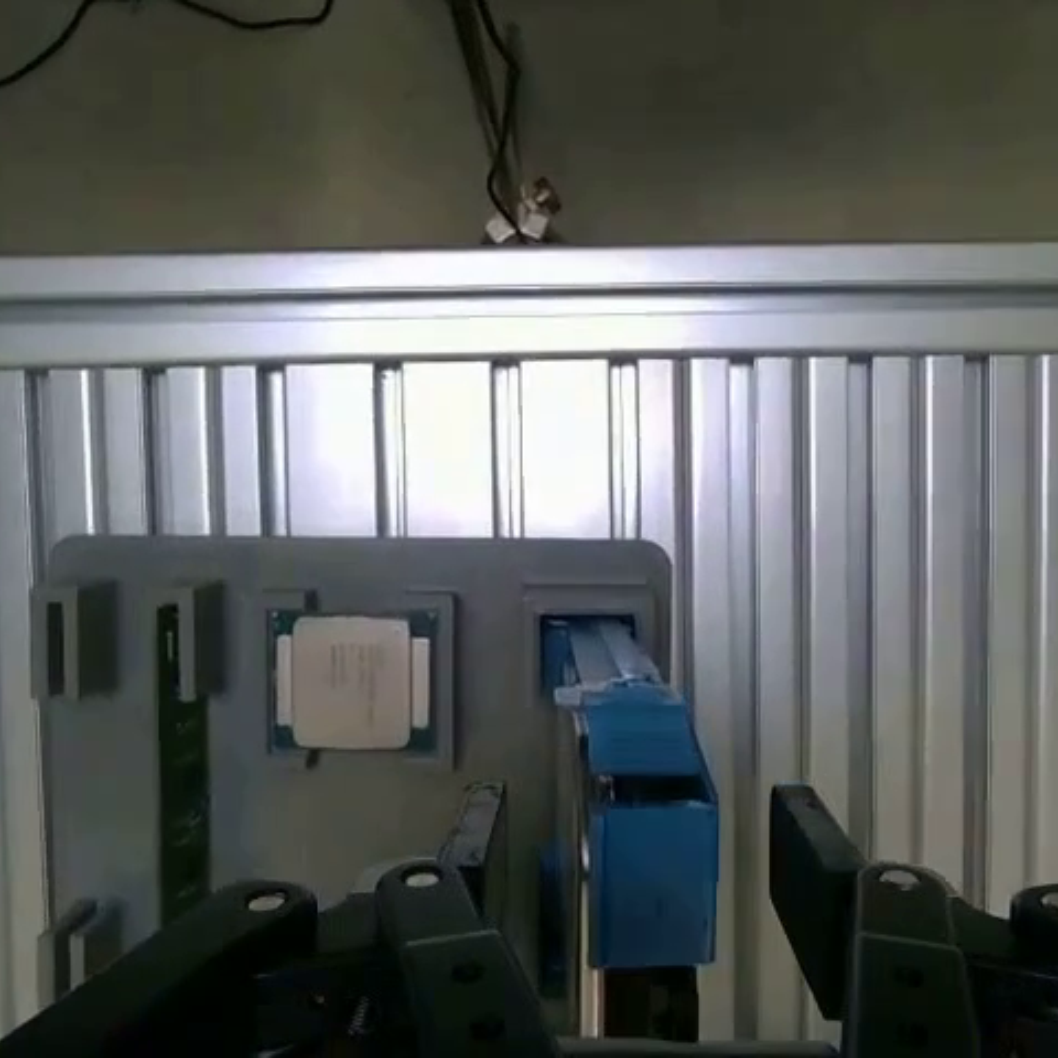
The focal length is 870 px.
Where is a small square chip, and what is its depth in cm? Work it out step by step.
Pixel: (355, 679)
Endpoints: (274, 681), (430, 681)
Span in the image = 430 − 274 = 156 px
Real span ≈ 5.0 cm
Distance = focal length × real span / span in the image = 870 × 5.0 / 156 = 27.9 cm
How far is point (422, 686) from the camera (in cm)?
27.2
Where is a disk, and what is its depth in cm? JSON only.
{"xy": [642, 836], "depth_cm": 13.3}
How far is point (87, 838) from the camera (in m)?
0.29
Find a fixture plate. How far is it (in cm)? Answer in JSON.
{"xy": [111, 774], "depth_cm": 28.6}
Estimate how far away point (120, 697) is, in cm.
28.5
